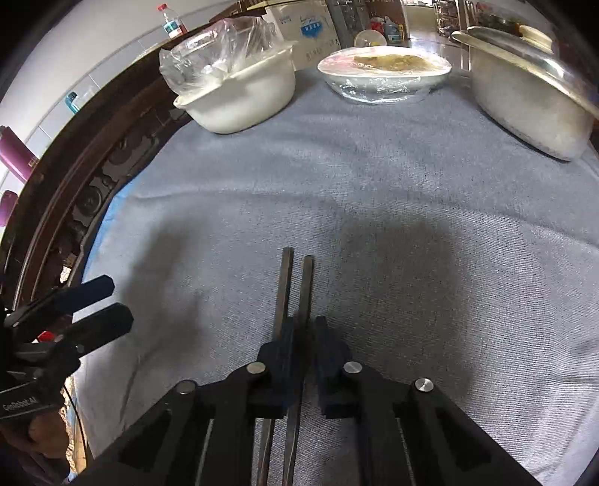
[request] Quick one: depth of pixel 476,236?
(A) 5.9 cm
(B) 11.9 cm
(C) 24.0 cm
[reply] (B)
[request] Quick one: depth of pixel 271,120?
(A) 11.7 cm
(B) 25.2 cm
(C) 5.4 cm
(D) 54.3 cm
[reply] (B)
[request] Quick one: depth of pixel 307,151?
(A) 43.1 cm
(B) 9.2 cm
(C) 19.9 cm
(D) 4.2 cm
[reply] (C)
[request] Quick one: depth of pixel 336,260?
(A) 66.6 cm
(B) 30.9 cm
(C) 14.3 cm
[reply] (C)
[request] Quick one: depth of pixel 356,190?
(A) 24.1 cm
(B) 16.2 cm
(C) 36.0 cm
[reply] (B)
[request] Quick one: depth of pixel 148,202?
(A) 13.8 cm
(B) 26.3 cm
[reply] (B)
